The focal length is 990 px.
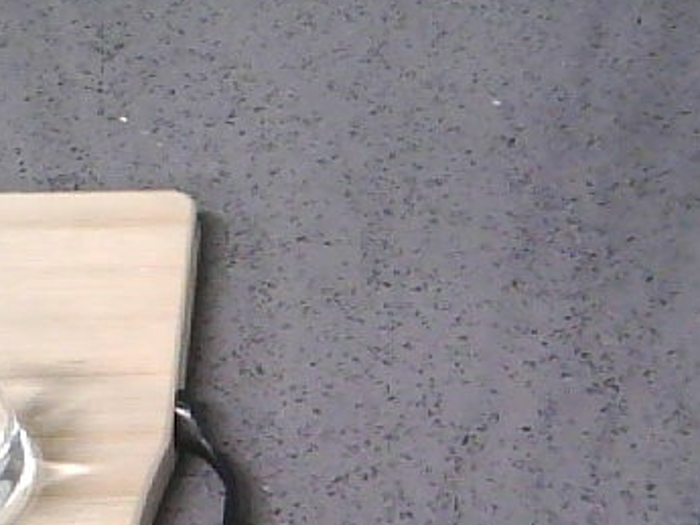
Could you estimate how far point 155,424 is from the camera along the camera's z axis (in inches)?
11.74

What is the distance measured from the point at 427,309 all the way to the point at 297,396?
0.185 feet

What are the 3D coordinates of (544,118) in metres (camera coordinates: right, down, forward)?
(0.080, -0.059, 0.407)

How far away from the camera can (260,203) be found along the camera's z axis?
379 millimetres

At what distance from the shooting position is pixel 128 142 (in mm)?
399

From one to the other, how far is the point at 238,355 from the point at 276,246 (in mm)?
49

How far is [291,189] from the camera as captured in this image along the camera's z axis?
1.257ft

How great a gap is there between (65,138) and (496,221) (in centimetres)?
17.5

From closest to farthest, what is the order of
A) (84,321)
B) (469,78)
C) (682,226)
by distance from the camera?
(84,321), (682,226), (469,78)

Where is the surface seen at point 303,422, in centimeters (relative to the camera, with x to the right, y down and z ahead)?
(-1.5, 5.1, 32.0)

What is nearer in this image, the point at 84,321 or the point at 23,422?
the point at 23,422

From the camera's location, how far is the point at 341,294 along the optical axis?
351 mm

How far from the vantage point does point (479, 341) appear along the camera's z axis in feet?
1.111

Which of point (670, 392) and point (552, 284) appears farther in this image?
point (552, 284)

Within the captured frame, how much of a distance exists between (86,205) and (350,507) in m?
0.142

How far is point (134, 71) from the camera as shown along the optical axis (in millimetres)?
426

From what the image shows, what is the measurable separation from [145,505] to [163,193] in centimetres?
11.9

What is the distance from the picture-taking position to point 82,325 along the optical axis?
12.63 inches

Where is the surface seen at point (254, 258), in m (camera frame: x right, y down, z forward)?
(-0.035, -0.002, 0.362)

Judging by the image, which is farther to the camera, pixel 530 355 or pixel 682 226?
pixel 682 226

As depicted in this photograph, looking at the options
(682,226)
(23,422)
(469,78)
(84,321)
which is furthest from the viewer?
(469,78)

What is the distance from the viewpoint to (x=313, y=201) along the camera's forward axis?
37.9cm

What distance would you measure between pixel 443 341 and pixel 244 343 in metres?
0.068
